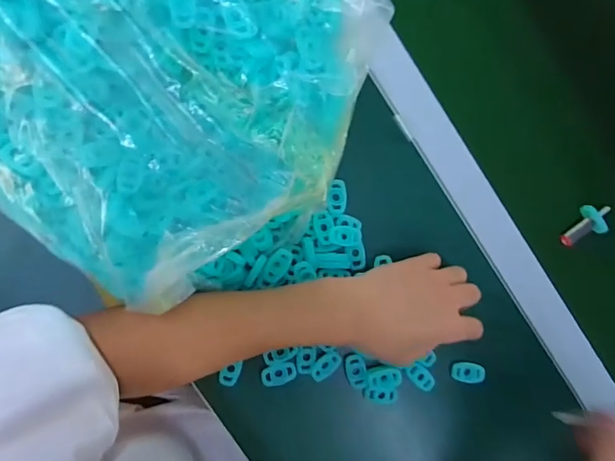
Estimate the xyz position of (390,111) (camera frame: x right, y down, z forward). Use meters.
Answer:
(0.080, -0.114, 0.445)

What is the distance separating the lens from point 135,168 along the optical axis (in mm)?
355

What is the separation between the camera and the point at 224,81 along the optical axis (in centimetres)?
36.3

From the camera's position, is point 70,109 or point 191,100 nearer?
point 70,109

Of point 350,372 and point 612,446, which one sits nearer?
point 612,446

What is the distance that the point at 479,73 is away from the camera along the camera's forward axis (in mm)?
747

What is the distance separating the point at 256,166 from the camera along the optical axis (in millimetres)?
384

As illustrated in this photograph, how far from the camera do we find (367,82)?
0.447 meters

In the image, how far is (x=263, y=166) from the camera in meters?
0.384

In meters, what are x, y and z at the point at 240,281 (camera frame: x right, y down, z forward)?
(-0.059, 0.045, 0.406)

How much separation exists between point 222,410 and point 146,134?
258 millimetres

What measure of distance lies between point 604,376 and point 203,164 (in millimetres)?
448

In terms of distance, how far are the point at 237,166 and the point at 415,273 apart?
0.176 meters

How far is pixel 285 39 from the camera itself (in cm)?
35.1

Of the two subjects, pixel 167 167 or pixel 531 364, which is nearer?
pixel 167 167

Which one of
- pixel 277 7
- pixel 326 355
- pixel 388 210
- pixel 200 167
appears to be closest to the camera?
pixel 277 7

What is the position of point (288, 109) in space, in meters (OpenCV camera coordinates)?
(-0.015, -0.096, 0.369)

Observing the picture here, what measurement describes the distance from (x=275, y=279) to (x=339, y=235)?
7.0 centimetres

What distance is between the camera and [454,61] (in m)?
0.784

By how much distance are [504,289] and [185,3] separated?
0.388m

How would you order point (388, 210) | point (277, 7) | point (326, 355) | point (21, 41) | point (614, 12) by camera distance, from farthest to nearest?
point (614, 12), point (388, 210), point (326, 355), point (277, 7), point (21, 41)

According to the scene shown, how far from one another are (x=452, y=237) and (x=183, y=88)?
0.968 feet

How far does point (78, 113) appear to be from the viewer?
1.064 feet
